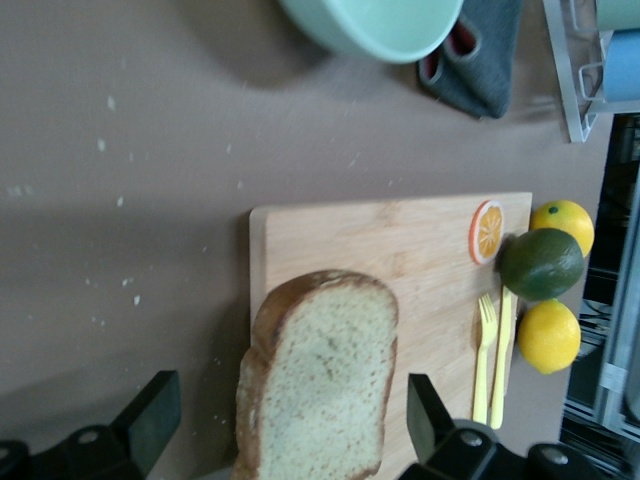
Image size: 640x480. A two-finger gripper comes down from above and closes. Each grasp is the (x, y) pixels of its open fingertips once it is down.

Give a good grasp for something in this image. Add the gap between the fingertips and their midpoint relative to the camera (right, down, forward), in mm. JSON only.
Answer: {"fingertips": [[457, 103], [484, 14]], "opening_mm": 64, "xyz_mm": [98, -121, 254]}

